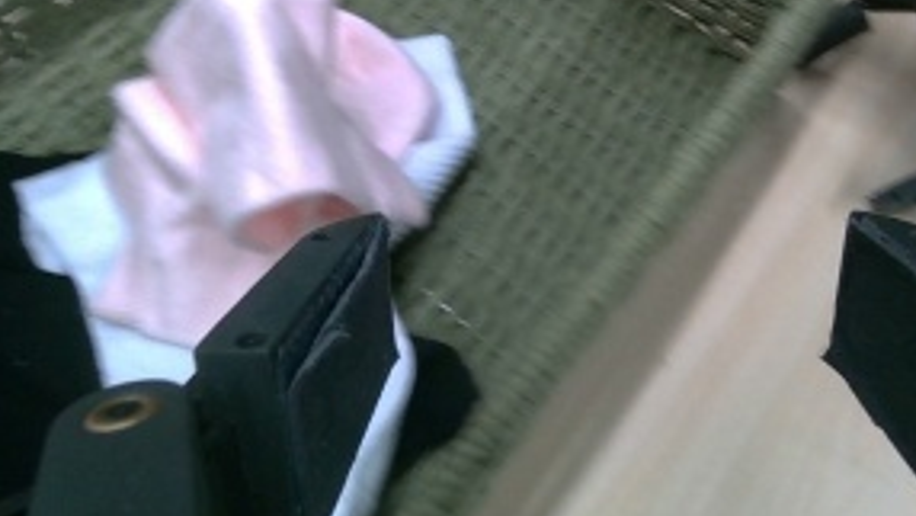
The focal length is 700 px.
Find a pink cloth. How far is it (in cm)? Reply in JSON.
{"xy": [277, 113], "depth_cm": 18.6}
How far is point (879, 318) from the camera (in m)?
0.088
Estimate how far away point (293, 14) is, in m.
0.203
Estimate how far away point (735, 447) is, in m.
0.257
